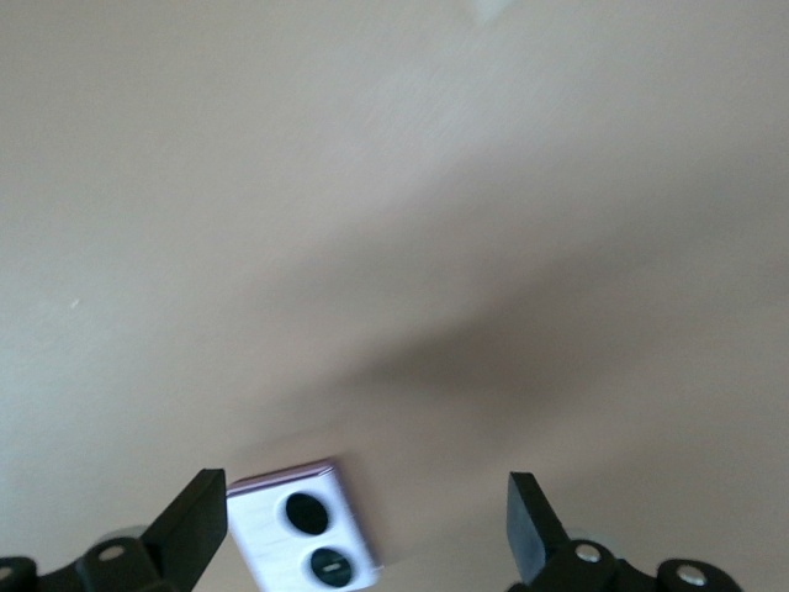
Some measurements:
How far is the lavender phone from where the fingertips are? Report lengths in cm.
approx 14.7 centimeters
